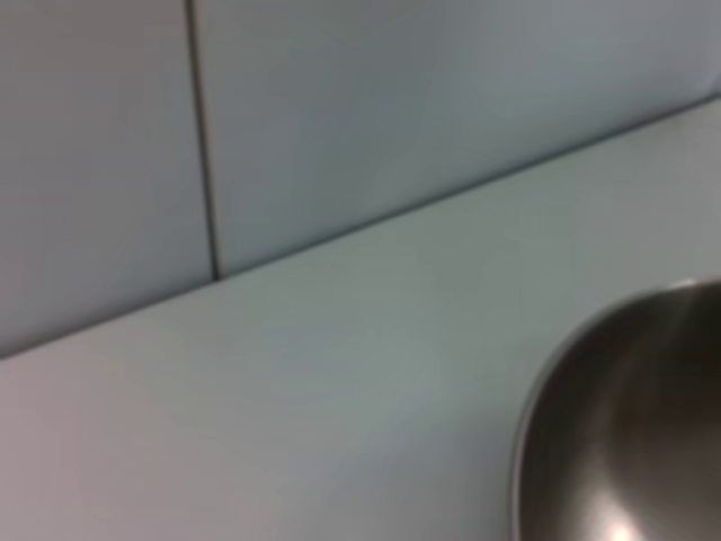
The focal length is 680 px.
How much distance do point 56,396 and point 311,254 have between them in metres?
0.157

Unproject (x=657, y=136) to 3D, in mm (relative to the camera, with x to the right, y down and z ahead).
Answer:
(217, -97, 494)

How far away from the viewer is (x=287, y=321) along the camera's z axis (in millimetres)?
373

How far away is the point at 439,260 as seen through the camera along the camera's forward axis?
0.407 m

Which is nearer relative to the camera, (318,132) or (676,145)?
(318,132)

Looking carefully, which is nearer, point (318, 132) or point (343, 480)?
point (343, 480)

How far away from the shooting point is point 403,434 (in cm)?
32.9

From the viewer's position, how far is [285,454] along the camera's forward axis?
320 mm

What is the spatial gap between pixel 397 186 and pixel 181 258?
136mm

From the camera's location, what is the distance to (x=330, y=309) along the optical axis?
380mm

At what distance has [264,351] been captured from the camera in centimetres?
36.0

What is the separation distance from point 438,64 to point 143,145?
0.510ft

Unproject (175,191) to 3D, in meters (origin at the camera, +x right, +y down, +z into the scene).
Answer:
(-0.089, -0.041, 0.343)

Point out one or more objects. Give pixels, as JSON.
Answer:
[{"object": "bowl", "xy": [631, 428]}]

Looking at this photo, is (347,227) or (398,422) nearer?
(398,422)

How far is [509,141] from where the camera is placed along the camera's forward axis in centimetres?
44.4

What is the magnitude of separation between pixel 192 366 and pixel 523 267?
19.7 centimetres

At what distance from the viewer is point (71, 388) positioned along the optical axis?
0.344m
